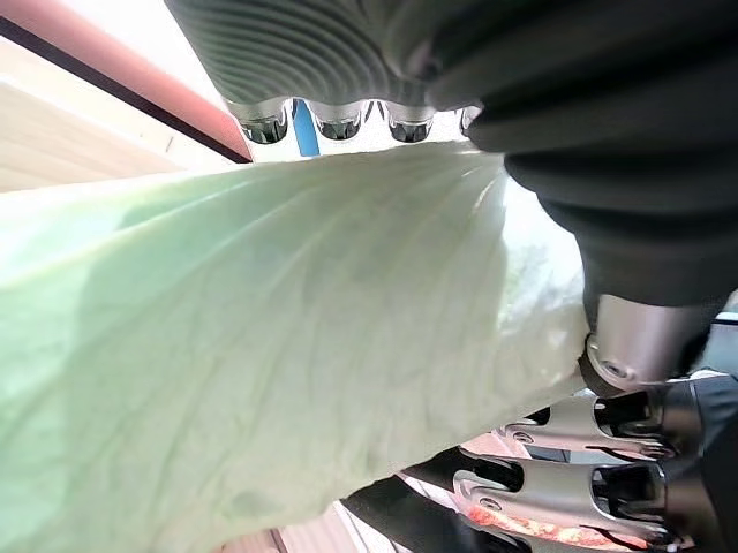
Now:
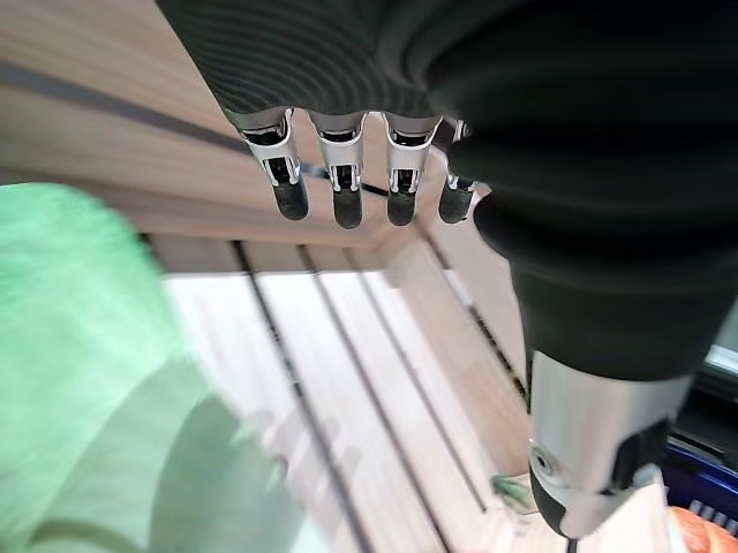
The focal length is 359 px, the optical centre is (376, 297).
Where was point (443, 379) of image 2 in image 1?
out of view
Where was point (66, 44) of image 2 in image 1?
out of view
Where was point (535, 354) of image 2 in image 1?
on the gripper
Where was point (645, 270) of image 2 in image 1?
on the gripper
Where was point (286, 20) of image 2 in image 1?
on the gripper
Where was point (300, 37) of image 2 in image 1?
on the gripper
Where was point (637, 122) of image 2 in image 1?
on the gripper
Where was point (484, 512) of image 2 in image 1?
out of view
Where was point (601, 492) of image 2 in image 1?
on the gripper
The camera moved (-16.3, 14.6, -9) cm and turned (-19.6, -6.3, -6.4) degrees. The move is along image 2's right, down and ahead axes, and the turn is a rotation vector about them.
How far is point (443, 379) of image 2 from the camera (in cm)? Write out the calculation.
Same point in image 1: out of view, so can't triangulate
Depth by eye: about 46.8 cm
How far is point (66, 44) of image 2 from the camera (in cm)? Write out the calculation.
Same point in image 1: out of view, so can't triangulate
Depth by eye: about 16.4 cm
